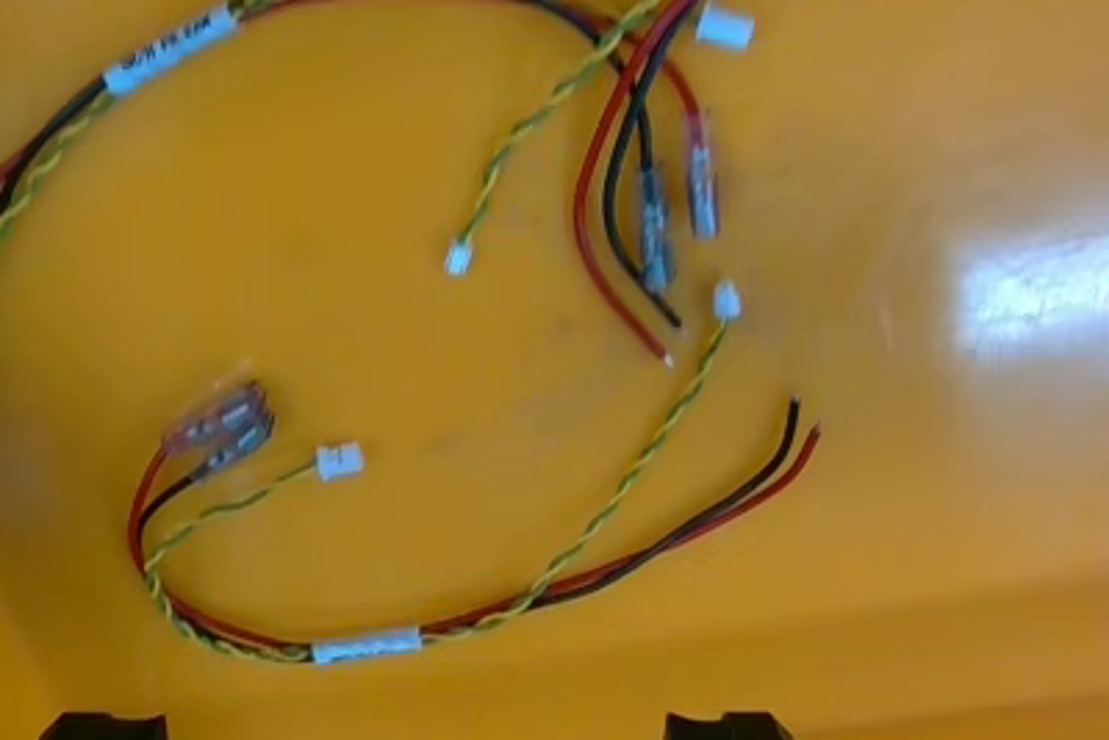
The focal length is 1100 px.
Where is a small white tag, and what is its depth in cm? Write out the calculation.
Pixel: (164, 54)
Edge pixels: (106, 86), (231, 15)
Apparent span = sqrt((231 - 106)**2 + (86 - 15)**2) = 144 px
Actual span ~ 2.4 cm
Depth = focal length * actual span / apparent span = 1100 * 2.4 / 144 = 18.3 cm
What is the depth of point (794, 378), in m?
0.211
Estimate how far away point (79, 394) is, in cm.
21.1
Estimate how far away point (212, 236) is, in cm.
19.4
